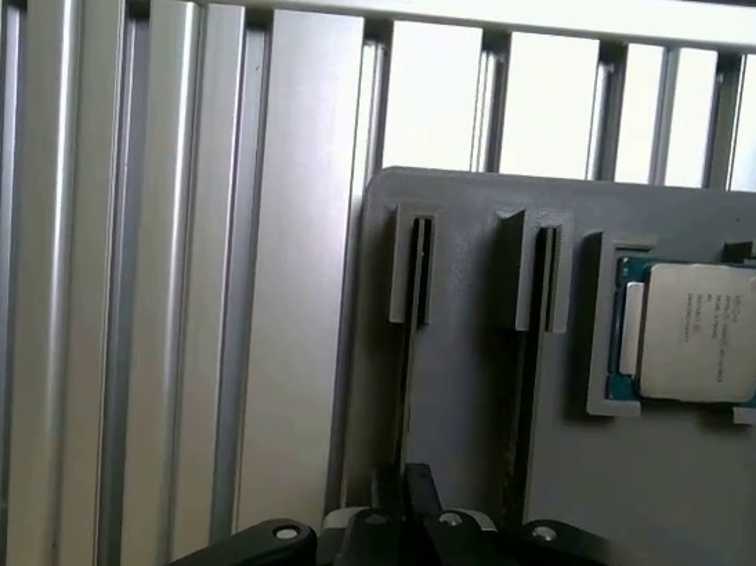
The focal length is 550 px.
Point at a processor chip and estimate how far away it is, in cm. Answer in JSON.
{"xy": [706, 309], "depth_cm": 16.8}
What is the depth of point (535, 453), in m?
0.184
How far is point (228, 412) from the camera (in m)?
0.193
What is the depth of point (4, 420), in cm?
19.3
